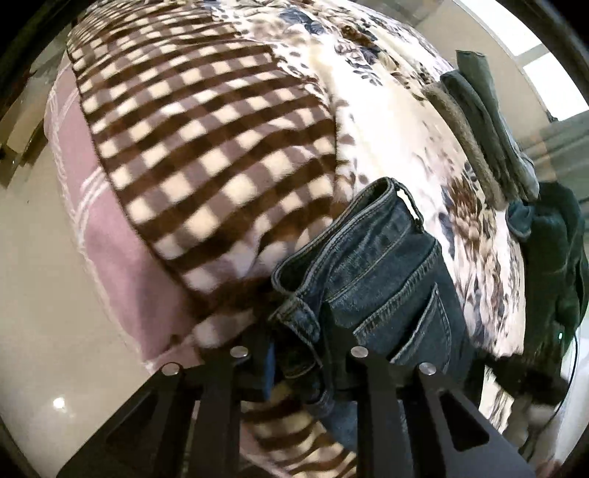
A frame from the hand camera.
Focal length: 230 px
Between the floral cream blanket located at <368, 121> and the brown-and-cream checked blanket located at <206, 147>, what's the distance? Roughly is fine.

Straight line: 15 cm.

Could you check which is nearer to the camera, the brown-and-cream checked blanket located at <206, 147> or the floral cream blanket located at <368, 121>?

Pretty sure it's the brown-and-cream checked blanket.

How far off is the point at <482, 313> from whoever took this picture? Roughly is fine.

Roughly 24 cm from the viewpoint.

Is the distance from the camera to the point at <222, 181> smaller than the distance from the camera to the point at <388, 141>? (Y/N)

Y.

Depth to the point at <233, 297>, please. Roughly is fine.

Maybe 11 cm.

